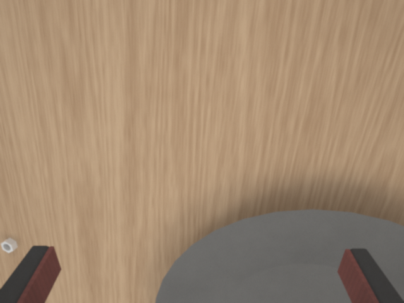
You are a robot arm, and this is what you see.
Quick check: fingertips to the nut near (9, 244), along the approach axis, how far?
approx. 4.0 in
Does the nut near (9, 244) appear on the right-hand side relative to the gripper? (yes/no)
no
